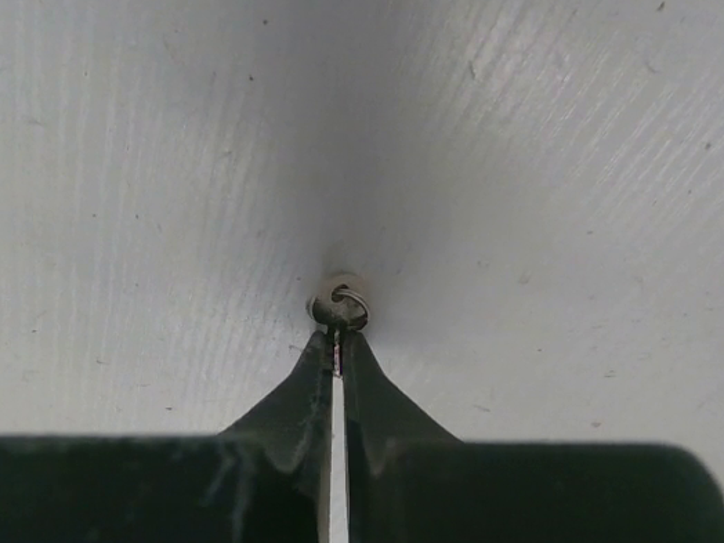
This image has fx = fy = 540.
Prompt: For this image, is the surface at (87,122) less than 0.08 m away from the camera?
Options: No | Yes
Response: No

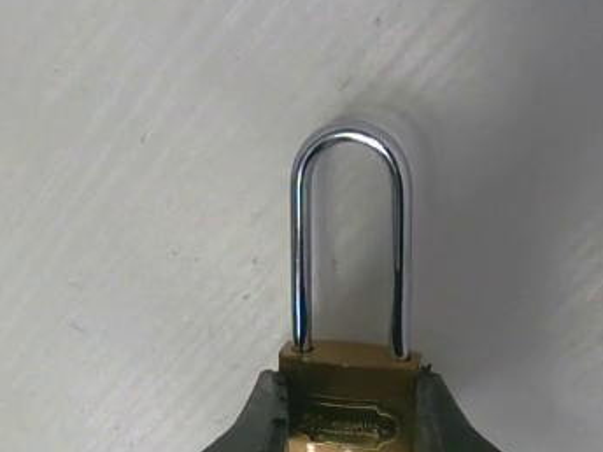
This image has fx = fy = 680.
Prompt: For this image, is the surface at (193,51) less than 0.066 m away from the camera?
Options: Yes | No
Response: No

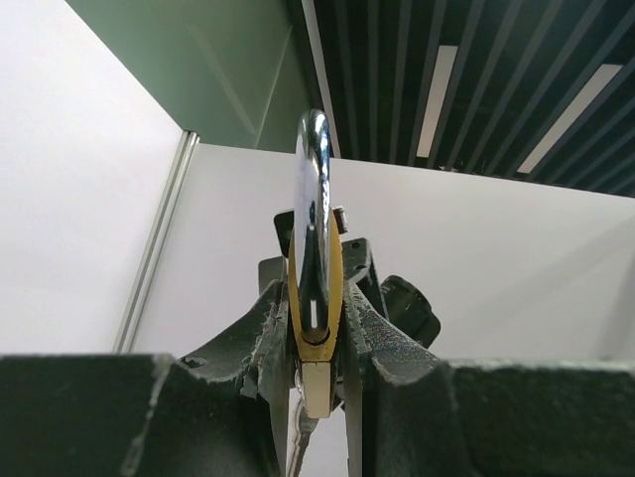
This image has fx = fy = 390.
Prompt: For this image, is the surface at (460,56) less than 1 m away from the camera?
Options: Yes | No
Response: No

